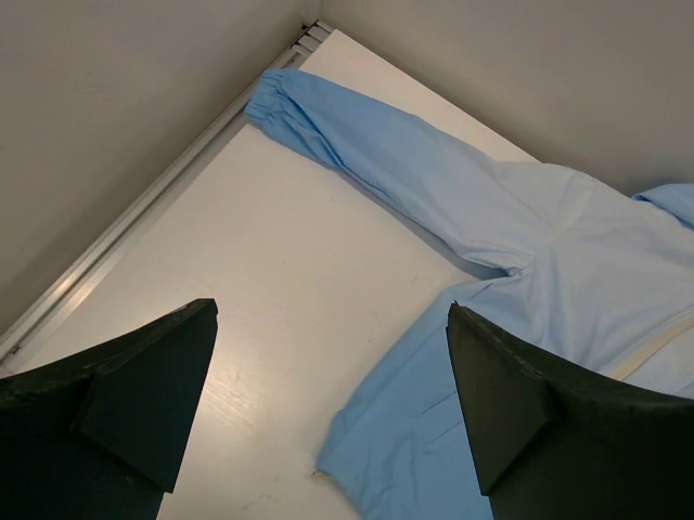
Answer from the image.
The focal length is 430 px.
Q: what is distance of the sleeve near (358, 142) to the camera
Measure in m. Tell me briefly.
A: It's 0.572 m away.
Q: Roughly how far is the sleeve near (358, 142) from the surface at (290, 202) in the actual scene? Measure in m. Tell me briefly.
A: About 0.124 m apart.
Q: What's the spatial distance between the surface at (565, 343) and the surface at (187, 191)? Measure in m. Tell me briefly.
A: It's about 0.527 m.
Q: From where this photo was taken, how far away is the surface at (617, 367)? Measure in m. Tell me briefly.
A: It's about 0.573 m away.
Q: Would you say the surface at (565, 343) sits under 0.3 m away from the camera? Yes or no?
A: No.
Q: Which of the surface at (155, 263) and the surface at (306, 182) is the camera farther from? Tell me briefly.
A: I think the surface at (306, 182).
